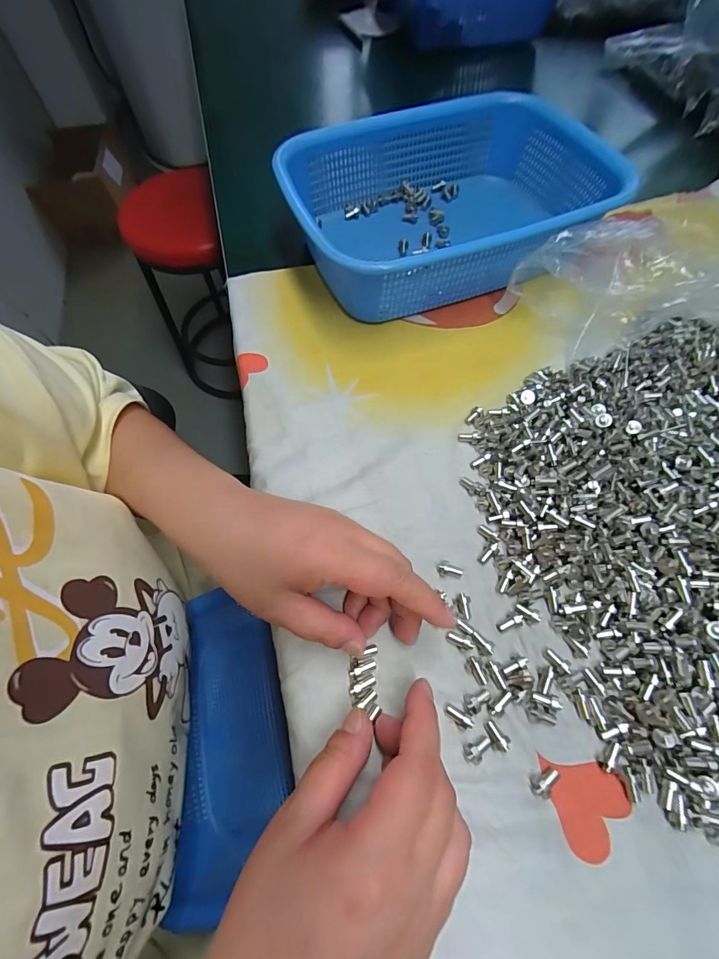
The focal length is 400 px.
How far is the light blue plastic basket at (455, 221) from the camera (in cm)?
37.5
